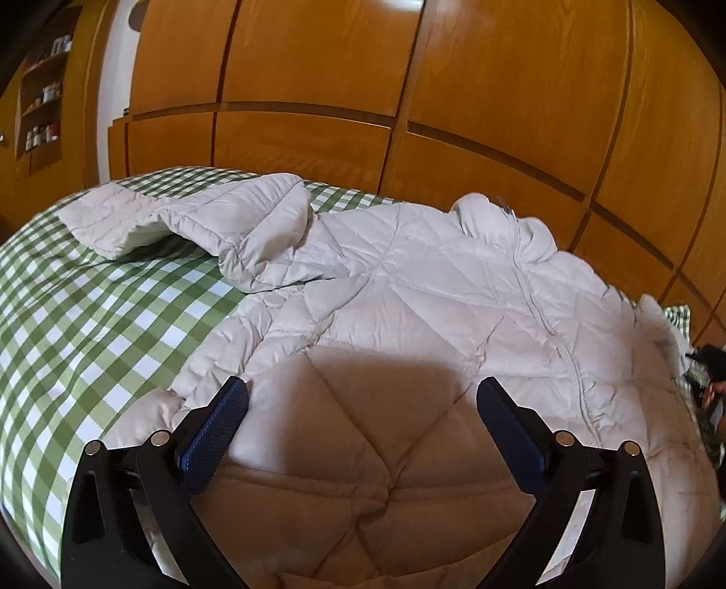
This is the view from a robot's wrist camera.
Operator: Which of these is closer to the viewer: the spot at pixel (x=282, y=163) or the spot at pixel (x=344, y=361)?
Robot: The spot at pixel (x=344, y=361).
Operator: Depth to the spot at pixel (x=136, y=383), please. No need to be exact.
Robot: ~117 mm.
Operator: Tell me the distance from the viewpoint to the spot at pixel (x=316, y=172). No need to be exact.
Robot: ~488 mm.
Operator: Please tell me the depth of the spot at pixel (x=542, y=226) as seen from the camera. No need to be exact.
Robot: ~347 mm.
